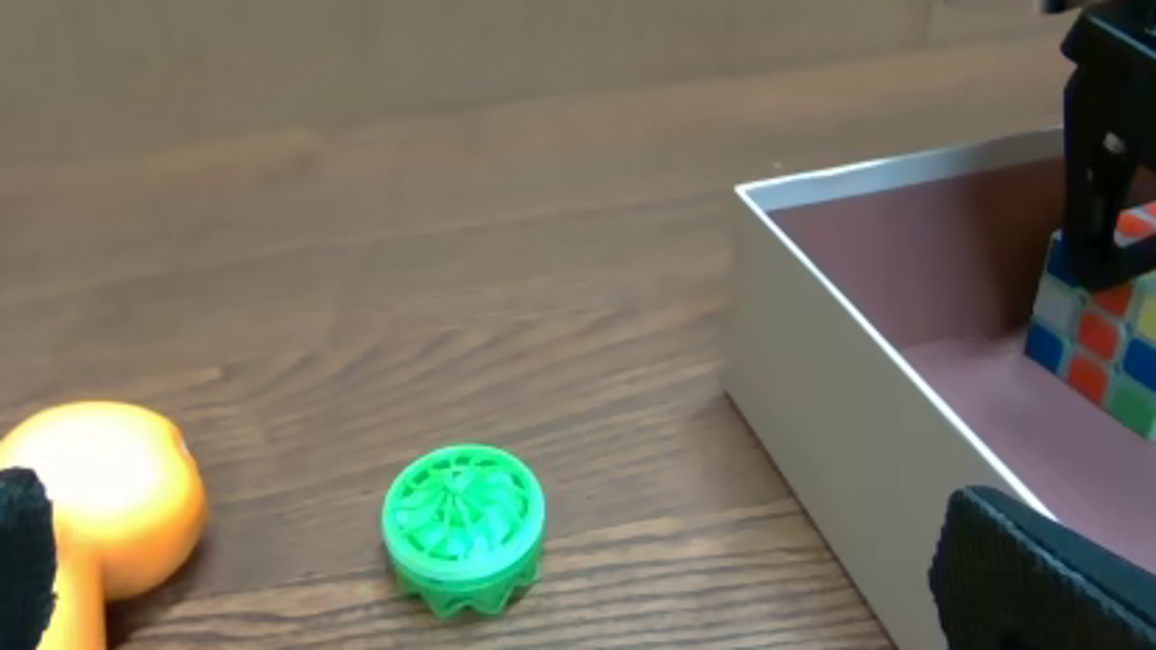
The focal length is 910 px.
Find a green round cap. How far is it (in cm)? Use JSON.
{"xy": [462, 500], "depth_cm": 28.4}
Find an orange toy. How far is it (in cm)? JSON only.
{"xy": [101, 447], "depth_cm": 27.1}
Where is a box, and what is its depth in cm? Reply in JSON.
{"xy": [897, 403], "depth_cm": 23.3}
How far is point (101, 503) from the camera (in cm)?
26.2
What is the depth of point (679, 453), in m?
0.327
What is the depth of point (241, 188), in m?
0.534
